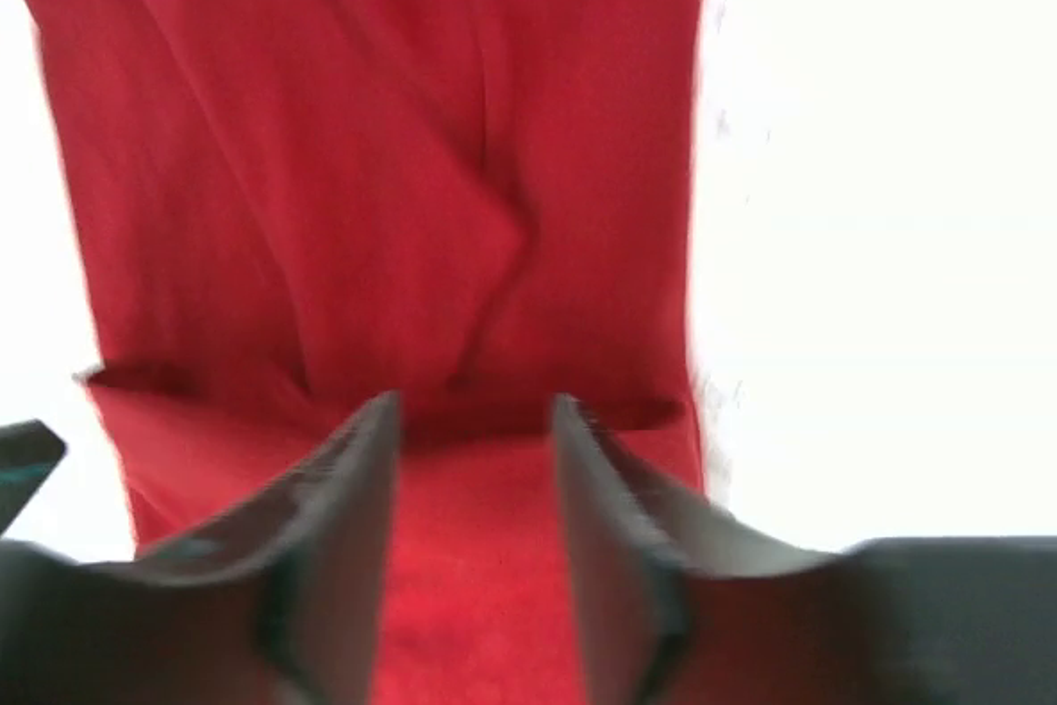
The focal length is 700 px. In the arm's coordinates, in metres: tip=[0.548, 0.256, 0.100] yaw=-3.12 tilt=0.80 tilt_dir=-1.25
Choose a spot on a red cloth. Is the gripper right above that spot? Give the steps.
Red cloth: pixel (375, 124)
Going straight down, the gripper lands at: (534, 366)
Error right in the image ≈ -0.048 m
Error up in the image ≈ 0.072 m
Image right, in the arm's axes = (cos(yaw), sin(yaw)) = (cos(-3.12), sin(-3.12)) = (-1.000, -0.022)
Image up, in the arm's axes = (-sin(yaw), cos(yaw)) = (0.022, -1.000)
Move = error right * image right + error up * image up = -0.048 * (-1.000, -0.022) + 0.072 * (0.022, -1.000) = (0.050, -0.071) m
Target = tip + move = (0.548, 0.256) + (0.050, -0.071) = (0.598, 0.185) m
Distance to move = sqrt(0.050^2 + (-0.071)^2) = 0.087 m
Lined up (within 0.02 m)? 0.087 >= 0.02, so no
